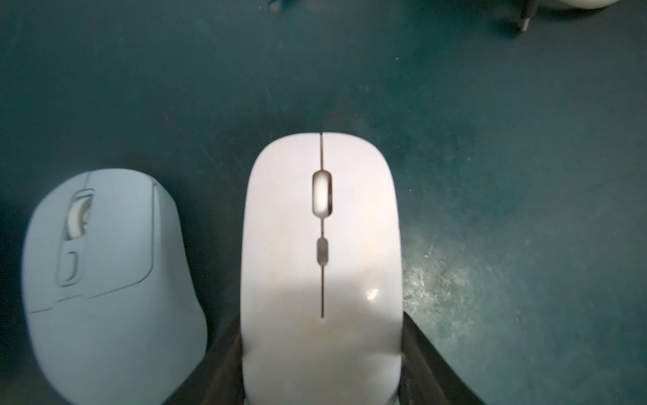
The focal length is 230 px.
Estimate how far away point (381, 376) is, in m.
0.076
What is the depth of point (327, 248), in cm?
7.7
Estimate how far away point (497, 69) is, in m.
0.138
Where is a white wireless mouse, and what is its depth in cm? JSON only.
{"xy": [322, 266], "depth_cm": 7.6}
